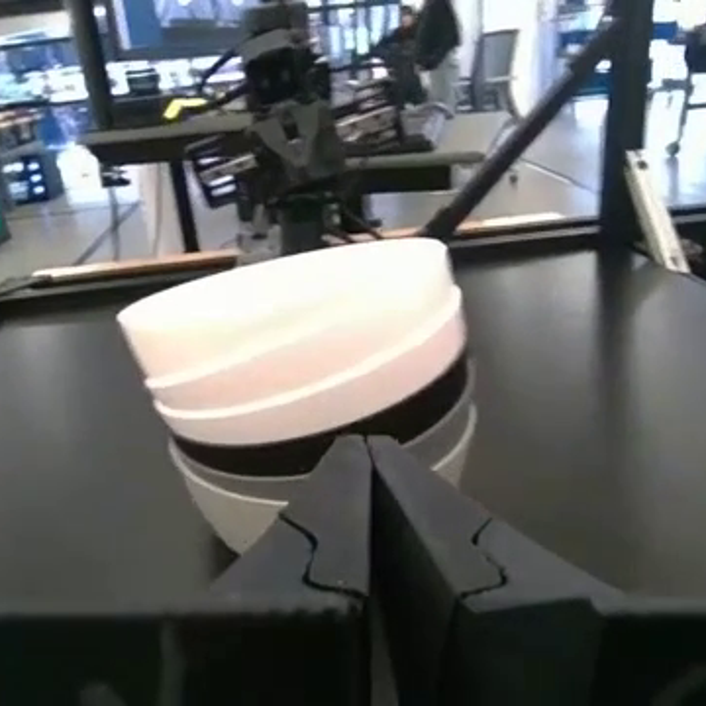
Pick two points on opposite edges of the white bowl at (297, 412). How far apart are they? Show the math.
Real size ≈ 12.5 cm
Edge pixels: (187, 438), (463, 331)
Apparent size = √((463 − 187)² + (438 − 331)²) = 296 px
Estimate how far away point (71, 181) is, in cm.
549.7
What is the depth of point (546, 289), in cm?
62.1
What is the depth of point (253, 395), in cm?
24.7
